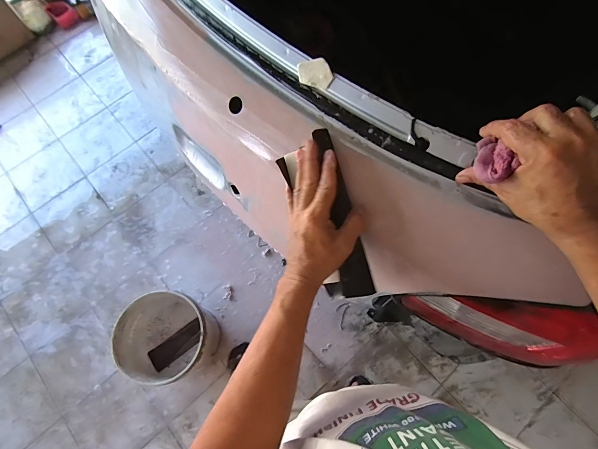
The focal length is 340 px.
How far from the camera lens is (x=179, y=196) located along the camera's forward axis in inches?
63.51

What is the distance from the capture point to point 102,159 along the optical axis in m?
1.687

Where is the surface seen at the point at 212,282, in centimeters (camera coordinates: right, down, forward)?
(-38.8, 26.1, 150.8)

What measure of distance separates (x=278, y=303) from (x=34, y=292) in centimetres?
156.8

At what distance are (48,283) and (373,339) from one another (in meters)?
1.439

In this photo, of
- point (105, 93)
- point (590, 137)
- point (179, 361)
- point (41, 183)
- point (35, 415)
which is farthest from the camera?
point (105, 93)

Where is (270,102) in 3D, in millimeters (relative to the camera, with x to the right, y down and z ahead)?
(-42, -180, 495)

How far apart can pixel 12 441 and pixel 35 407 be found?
14.4 centimetres

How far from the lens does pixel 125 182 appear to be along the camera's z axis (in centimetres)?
165.9

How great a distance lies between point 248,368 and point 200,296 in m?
1.178

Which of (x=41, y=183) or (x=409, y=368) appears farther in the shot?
(x=41, y=183)

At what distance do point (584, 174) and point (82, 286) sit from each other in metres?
1.725

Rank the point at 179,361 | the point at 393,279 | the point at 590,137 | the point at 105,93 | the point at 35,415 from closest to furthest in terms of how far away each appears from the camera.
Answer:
the point at 590,137, the point at 393,279, the point at 179,361, the point at 35,415, the point at 105,93

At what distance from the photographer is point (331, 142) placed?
450 mm

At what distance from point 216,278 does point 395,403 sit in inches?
48.28

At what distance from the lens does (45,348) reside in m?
1.402

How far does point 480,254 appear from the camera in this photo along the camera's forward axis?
441mm

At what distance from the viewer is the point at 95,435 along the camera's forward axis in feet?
4.220

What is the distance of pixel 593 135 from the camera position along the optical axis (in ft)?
1.059

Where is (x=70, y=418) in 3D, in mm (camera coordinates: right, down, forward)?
(-884, 752, 1300)

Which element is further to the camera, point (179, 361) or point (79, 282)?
point (79, 282)

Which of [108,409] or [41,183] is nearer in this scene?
[108,409]

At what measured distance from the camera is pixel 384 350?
1.365 m
